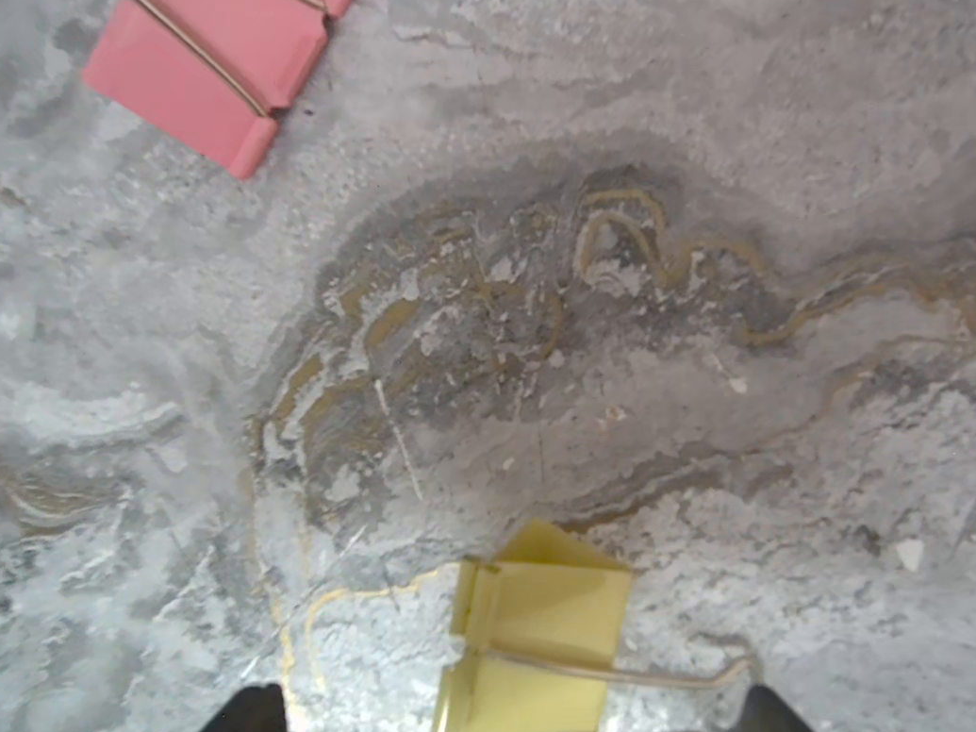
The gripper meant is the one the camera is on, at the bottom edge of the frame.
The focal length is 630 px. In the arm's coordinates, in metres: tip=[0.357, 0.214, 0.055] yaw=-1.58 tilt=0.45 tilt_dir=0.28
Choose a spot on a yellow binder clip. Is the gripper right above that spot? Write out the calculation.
Yellow binder clip: pixel (537, 604)
Where the gripper would land: (527, 664)
Gap right in the image ≈ 0.001 m
Gap up in the image ≈ 0.009 m
Image right, in the arm's axes = (cos(yaw), sin(yaw)) = (cos(-1.58), sin(-1.58)) = (-0.009, -1.000)
Image up, in the arm's axes = (-sin(yaw), cos(yaw)) = (1.000, -0.009)
Move = gap right × image right + gap up × image up = 0.001 × (-0.009, -1.000) + 0.009 × (1.000, -0.009) = (0.009, -0.001) m
New position = tip + move = (0.357, 0.214) + (0.009, -0.001) = (0.366, 0.213) m
Length of the move = √(0.009² + (-0.001)²) = 0.009 m
Lined up (within 0.02 m)? 0.009 < 0.02, so yes
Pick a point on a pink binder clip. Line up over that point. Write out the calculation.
Pink binder clip: pixel (210, 45)
Where the gripper would land: (527, 664)
Gap right in the image ≈ -0.062 m
Gap up in the image ≈ 0.104 m
Image right, in the arm's axes = (cos(yaw), sin(yaw)) = (cos(-1.58), sin(-1.58)) = (-0.009, -1.000)
Image up, in the arm's axes = (-sin(yaw), cos(yaw)) = (1.000, -0.009)
Move = gap right × image right + gap up × image up = -0.062 × (-0.009, -1.000) + 0.104 × (1.000, -0.009) = (0.105, 0.061) m
New position = tip + move = (0.357, 0.214) + (0.105, 0.061) = (0.462, 0.275) m
Length of the move = √(0.105² + 0.061²) = 0.121 m
Already lined up (within 0.02 m)? 0.121 ≥ 0.02, so no
